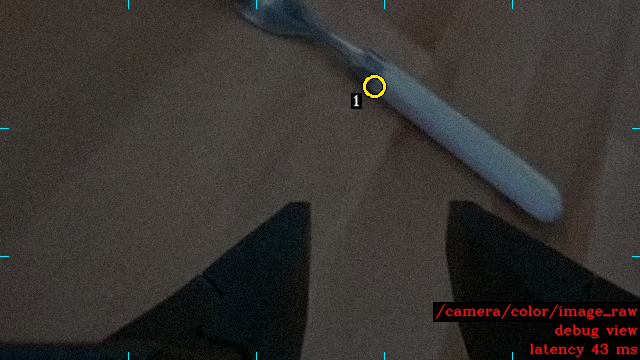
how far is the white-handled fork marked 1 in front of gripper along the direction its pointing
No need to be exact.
10 cm

